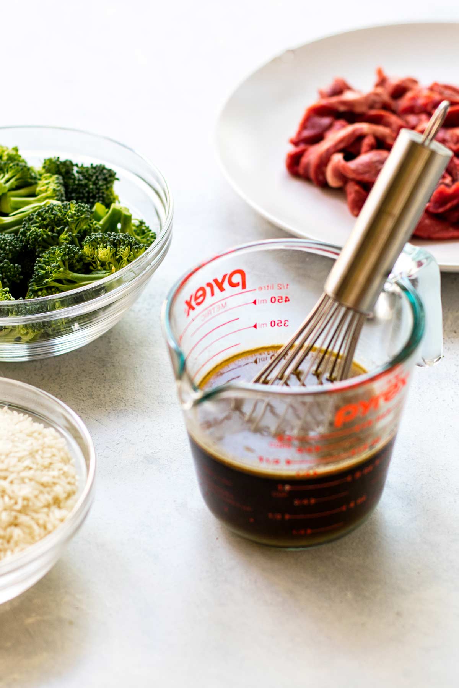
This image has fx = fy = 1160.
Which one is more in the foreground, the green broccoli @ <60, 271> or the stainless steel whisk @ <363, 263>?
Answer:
The stainless steel whisk.
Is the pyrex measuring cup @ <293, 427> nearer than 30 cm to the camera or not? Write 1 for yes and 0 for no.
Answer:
0
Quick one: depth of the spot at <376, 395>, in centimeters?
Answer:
About 46.8 cm.
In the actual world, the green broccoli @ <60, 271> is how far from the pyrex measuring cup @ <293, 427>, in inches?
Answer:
About 7.5 in.
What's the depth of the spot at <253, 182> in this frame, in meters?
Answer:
About 0.761 m.
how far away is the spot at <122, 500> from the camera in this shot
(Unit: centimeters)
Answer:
About 56.4 cm.
